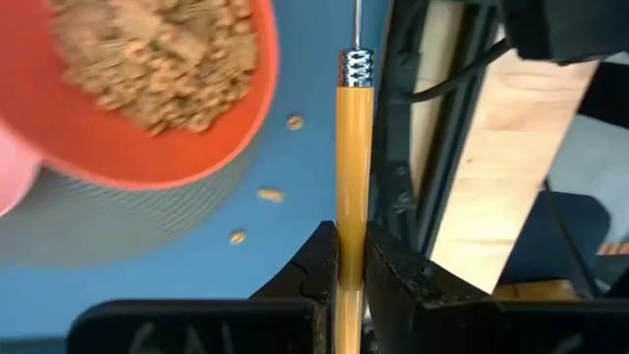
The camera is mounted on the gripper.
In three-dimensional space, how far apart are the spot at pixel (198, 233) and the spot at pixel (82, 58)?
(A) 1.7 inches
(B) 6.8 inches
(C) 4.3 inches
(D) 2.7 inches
B
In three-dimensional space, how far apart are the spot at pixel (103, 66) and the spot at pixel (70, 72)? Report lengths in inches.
0.8 inches
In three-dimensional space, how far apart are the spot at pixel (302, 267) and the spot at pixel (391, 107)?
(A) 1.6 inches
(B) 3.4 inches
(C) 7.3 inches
C
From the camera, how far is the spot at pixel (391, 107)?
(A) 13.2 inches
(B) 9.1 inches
B
